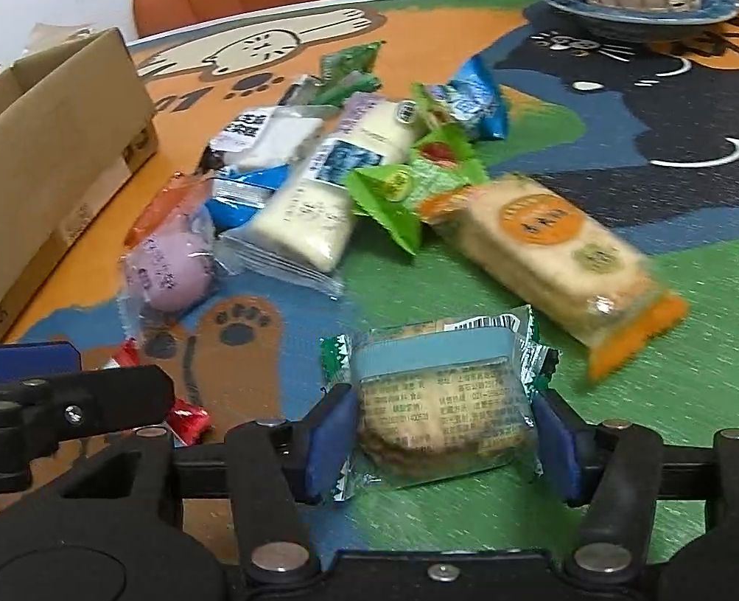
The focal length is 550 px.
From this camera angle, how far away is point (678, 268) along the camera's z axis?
192 millimetres

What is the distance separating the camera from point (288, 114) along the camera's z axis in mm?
307

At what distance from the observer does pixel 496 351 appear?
14.3 cm

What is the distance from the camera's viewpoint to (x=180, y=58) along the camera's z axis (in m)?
0.568

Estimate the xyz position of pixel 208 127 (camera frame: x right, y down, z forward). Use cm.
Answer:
(-12.4, -12.8, 39.1)

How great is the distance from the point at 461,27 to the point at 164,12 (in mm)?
945

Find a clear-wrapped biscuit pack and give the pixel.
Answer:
(439, 414)

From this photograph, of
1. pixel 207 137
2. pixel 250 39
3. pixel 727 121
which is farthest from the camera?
pixel 250 39

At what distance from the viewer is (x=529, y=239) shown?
189mm

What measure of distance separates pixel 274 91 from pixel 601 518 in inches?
16.08

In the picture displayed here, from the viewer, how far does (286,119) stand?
30.5 centimetres

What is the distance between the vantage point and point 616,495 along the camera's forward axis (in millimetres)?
70

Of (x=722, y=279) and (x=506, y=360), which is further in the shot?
(x=722, y=279)

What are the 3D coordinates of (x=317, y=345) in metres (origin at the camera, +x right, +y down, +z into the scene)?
(-0.020, 0.017, 0.214)

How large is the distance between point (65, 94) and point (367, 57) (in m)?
0.200

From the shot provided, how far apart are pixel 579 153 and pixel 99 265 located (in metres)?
0.275

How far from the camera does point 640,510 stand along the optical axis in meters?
0.065

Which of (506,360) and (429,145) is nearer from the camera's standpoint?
(506,360)
